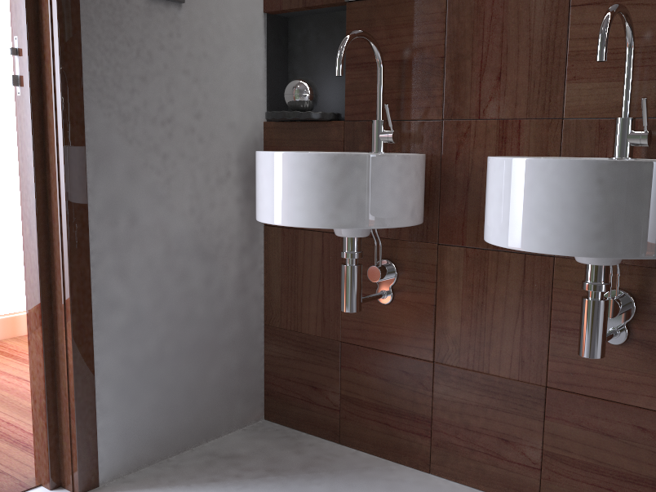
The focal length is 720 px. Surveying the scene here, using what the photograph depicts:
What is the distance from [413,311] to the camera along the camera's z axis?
1938mm

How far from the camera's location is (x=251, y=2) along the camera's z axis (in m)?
2.14

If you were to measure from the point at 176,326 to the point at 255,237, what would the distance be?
1.26 ft

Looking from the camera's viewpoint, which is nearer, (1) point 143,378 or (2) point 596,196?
(2) point 596,196

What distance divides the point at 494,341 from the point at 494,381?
10 centimetres

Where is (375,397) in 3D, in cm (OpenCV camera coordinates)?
(14, 43, 205)

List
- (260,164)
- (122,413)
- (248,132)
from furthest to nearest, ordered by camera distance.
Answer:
(248,132) > (122,413) > (260,164)

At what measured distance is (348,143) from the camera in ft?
6.65

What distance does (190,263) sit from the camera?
6.74ft

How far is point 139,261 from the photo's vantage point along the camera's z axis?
6.30 feet

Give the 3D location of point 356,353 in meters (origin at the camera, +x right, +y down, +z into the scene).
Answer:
(0.08, 0.31, 2.08)

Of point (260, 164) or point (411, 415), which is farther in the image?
point (411, 415)

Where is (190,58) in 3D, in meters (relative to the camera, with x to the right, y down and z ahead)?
(-0.37, -0.51, 1.99)

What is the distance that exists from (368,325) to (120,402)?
0.70 m

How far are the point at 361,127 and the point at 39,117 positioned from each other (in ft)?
2.66

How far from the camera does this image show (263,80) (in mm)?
2209

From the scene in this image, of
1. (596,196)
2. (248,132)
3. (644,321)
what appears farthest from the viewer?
(248,132)

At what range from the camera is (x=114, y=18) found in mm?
1802

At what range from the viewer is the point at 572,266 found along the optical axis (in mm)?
1647

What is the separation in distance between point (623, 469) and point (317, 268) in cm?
99

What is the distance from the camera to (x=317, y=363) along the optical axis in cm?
218

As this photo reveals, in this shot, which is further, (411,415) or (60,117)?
(411,415)

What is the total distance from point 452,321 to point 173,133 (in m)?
0.90
